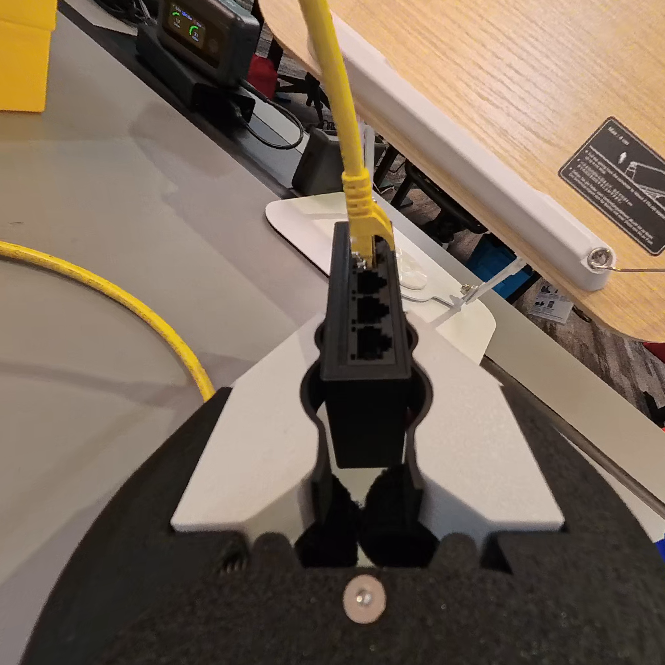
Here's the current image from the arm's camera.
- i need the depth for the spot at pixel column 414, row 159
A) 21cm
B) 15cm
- A
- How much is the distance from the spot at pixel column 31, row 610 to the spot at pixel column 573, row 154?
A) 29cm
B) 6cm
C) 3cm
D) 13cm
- A
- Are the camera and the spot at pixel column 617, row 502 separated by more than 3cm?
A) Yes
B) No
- A
